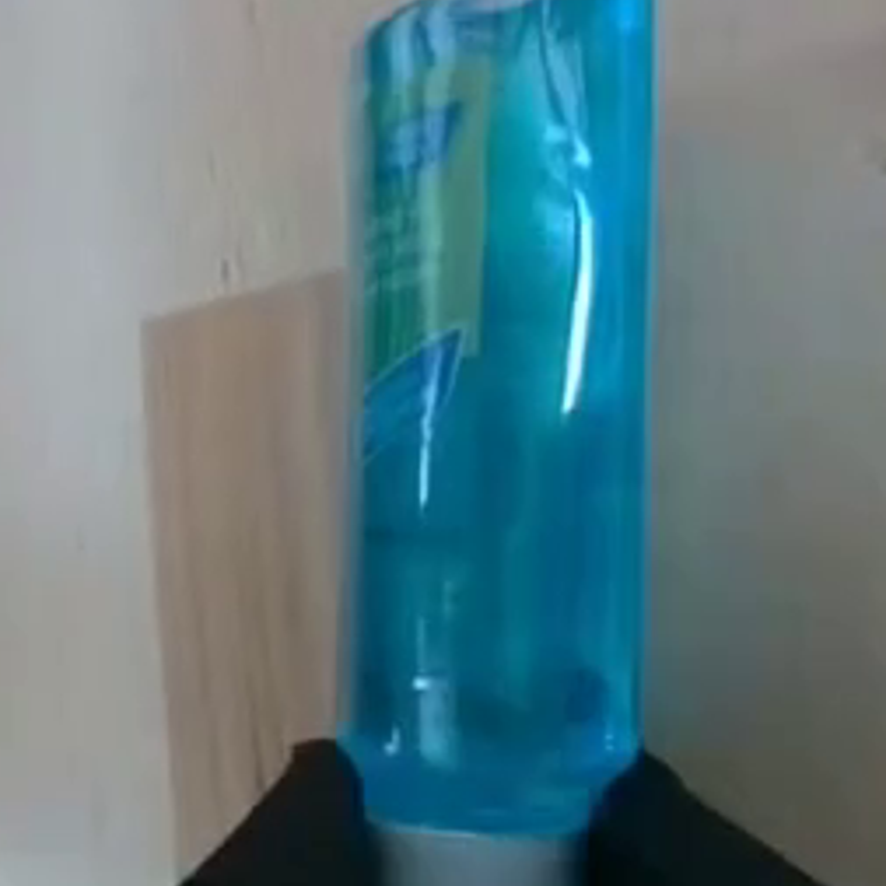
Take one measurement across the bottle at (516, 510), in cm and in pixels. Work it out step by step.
True size ≈ 2.4 cm
Edges: (356, 507), (643, 513)
Apparent size = √((643 − 356)² + (513 − 507)²) = 287 px
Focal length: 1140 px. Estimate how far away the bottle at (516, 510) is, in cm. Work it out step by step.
Depth = focal length × true size / apparent size = 1140 × 2.4 / 287 = 9.5 cm
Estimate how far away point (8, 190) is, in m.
0.14
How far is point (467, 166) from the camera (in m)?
0.09
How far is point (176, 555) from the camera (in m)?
0.13
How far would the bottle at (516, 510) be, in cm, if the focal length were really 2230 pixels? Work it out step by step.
Depth = focal length × true size / apparent size = 2230 × 2.4 / 287 = 18.6 cm
